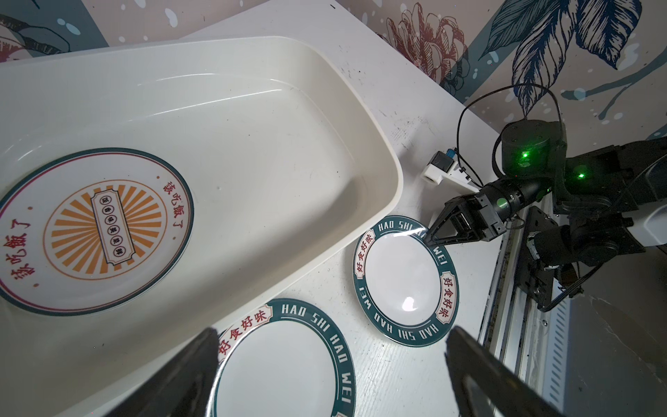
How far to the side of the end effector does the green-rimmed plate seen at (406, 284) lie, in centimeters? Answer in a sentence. The arm's lateral step to align the jaws with the green-rimmed plate seen at (406, 284) is 12.0 cm to the right.
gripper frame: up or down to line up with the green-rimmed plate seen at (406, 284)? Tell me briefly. It's down in the gripper's frame.
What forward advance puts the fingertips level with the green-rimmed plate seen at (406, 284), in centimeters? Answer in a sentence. To be level with the green-rimmed plate seen at (406, 284), the gripper must still advance 21.1 cm.
